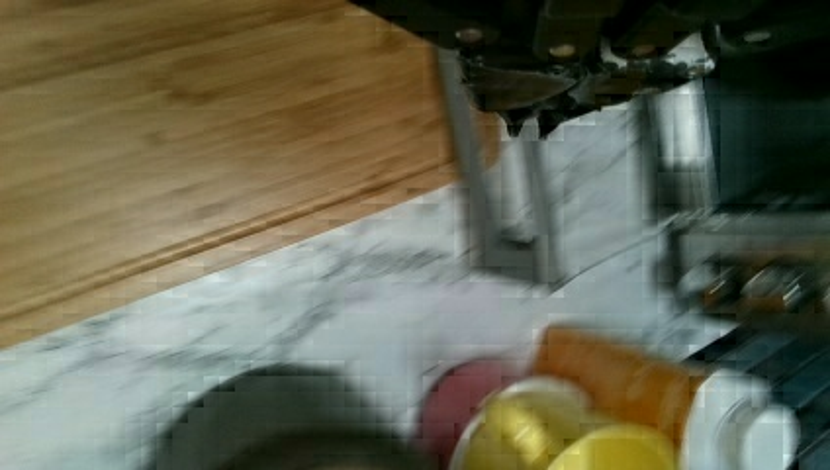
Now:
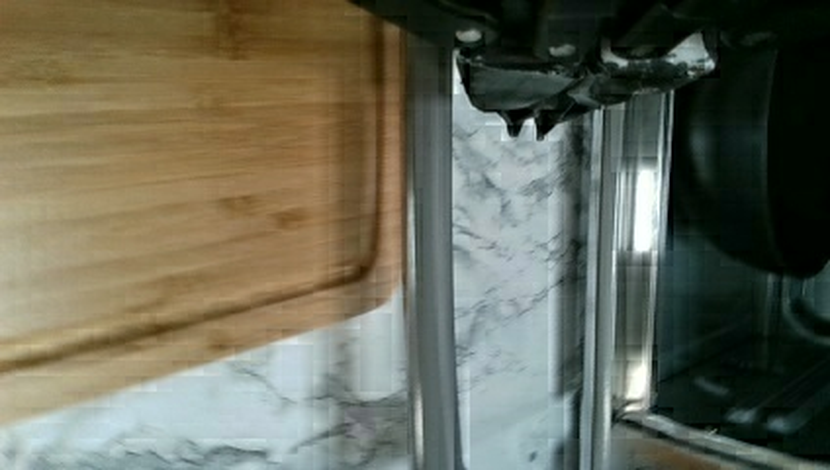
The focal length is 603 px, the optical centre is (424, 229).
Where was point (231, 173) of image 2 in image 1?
[397, 108]
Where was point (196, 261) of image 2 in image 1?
[390, 152]
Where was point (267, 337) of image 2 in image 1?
[430, 187]
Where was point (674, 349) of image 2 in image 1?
[737, 182]
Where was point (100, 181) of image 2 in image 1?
[344, 121]
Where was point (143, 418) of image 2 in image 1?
[382, 235]
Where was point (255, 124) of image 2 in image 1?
[403, 82]
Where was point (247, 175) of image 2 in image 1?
[405, 108]
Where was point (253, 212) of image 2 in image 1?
[411, 126]
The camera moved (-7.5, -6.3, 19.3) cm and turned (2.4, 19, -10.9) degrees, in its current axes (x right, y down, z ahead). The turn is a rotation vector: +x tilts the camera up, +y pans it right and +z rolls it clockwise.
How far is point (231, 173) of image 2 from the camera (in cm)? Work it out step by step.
Same point in image 1: (397, 108)
Lens distortion: small
Corrected for the turn = (397, 108) rotated by (-2.4, -19, 10.9) degrees = (211, 104)
Parallax in y = 104 − 173 = -69 px
Pixels from centre = 104 − 229 = -125 px
Depth = (focal length × move down − pixels from centre × move ahead) / parallax = (603 × (-6.3) − (-125) × 19.3) / (-69) = (-3798.9 − (-2412.5)) / (-69) = -1386.4 / (-69) = 20.1 cm
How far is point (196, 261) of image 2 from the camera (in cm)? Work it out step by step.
Same point in image 1: (390, 152)
Lens distortion: small
Corrected for the turn = (390, 152) rotated by (-2.4, -19, 10.9) degrees = (194, 148)
Parallax in y = 148 − 261 = -113 px
Pixels from centre = 148 − 229 = -81 px
Depth = (focal length × move down − pixels from centre × move ahead) / parallax = (603 × (-6.3) − (-81) × 19.3) / (-113) = (-3798.9 − (-1563.3)) / (-113) = -2235.6 / (-113) = 19.8 cm
